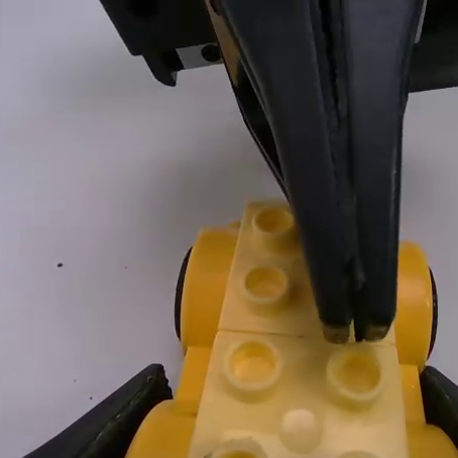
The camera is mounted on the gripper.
Relative to where the gripper currently aims, the car at [299, 368] lies 2 millimeters to the right and 26 millimeters up.
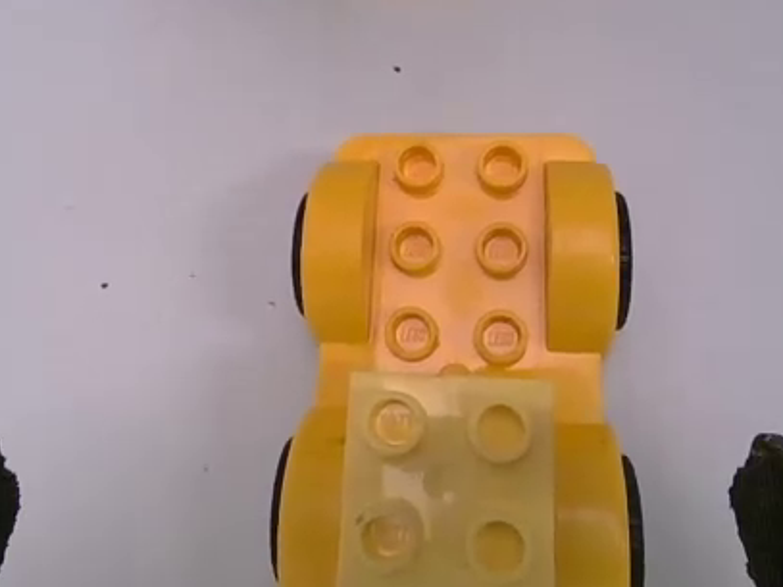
Relative to where the gripper currently aims, the stacked brick at [445, 570] lies 11 millimeters to the right and 24 millimeters down.
